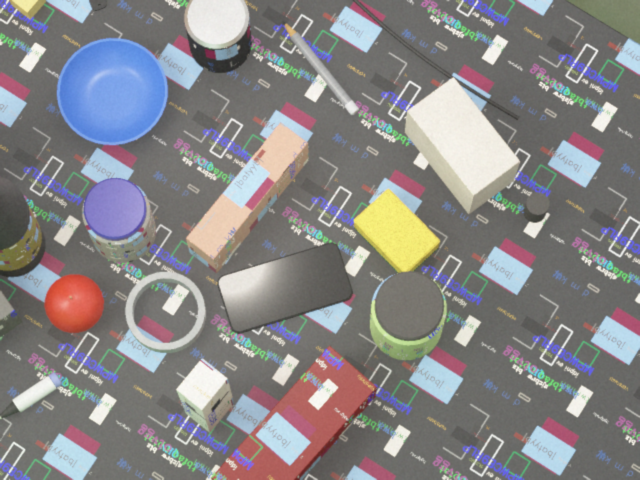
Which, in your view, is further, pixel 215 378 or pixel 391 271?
pixel 391 271

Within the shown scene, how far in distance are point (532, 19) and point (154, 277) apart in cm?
54.5

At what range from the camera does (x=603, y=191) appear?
9.376 feet

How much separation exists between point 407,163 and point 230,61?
239 millimetres

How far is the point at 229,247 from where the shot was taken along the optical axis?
110.13 inches

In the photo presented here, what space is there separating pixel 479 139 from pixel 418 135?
0.262 feet

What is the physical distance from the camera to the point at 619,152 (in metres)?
2.87

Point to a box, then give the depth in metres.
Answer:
[205, 395], 2.624 metres

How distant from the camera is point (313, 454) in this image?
272.1 centimetres

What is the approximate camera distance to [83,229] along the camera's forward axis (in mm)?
2851

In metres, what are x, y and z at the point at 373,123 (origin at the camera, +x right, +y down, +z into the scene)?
(0.063, -0.137, 2.876)

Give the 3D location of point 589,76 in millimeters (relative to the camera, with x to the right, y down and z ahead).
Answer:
(318, -193, 2887)

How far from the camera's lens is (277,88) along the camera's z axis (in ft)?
9.47

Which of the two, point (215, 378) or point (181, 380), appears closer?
point (215, 378)

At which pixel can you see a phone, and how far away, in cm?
(285, 288), 282.7 cm

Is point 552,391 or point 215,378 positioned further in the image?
point 552,391

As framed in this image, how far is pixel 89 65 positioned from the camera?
288.0cm

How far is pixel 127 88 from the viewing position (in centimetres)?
288.2

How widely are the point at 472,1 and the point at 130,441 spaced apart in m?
0.66
